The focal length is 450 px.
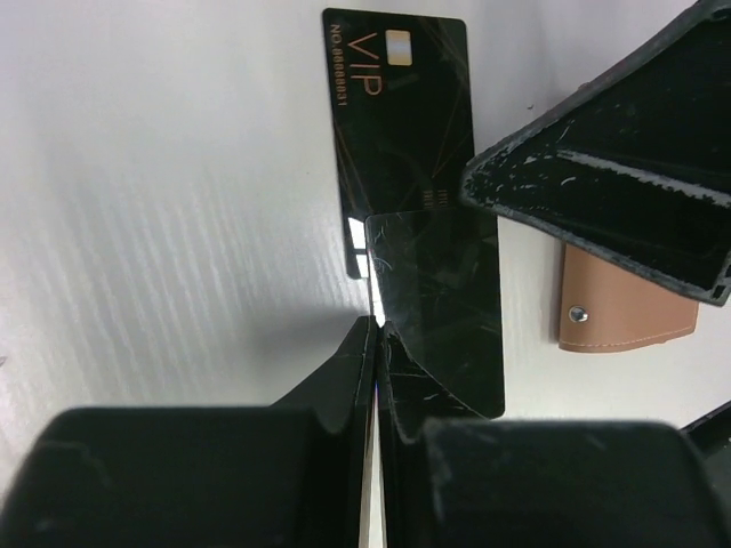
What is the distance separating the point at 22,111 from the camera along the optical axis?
0.109 meters

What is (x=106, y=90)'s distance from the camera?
0.116 m

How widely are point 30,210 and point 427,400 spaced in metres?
0.109

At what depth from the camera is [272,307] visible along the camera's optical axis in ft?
0.454

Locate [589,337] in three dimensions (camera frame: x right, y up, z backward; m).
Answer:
(0.087, -0.025, -0.177)

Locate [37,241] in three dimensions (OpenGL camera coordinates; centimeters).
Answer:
(-8.5, 0.9, -11.3)

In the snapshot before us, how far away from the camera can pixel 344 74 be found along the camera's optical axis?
140mm

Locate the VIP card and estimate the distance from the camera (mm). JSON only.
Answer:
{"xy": [394, 126], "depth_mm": 149}

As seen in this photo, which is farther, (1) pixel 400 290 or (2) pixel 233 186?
(1) pixel 400 290

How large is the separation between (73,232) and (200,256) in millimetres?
32

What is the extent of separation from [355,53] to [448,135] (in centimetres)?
4.2

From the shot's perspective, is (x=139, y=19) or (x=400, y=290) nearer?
(x=139, y=19)

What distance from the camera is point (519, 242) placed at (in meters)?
0.174

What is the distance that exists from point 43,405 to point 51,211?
51 millimetres

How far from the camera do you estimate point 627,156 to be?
0.113 m

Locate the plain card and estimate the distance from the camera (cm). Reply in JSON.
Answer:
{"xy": [439, 309], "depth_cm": 16.2}

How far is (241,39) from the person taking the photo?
0.127m

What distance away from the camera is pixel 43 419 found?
0.384 feet

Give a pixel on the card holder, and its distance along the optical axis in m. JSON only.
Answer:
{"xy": [626, 311], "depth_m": 0.177}

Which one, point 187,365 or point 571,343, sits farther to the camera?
point 571,343
